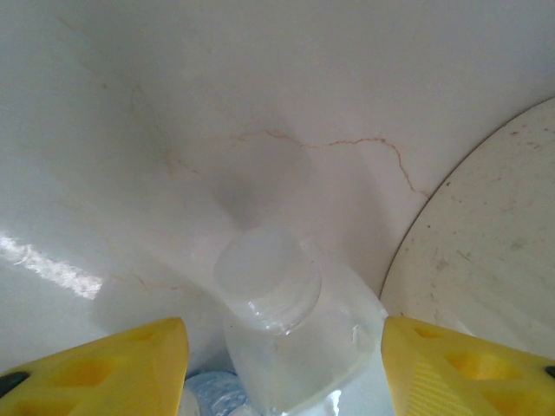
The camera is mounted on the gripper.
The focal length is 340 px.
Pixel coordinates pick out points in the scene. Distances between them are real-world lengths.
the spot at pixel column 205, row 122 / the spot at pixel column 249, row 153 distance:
1.9 centimetres.
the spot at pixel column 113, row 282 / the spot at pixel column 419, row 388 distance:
10.2 centimetres.
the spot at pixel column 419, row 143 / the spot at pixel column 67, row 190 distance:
13.7 centimetres.
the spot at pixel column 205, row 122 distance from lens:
10.7 centimetres.
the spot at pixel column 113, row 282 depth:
12.0 centimetres.
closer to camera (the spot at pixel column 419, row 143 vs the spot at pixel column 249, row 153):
The spot at pixel column 249, row 153.
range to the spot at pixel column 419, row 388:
7.0 centimetres.
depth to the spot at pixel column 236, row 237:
13.4 centimetres.
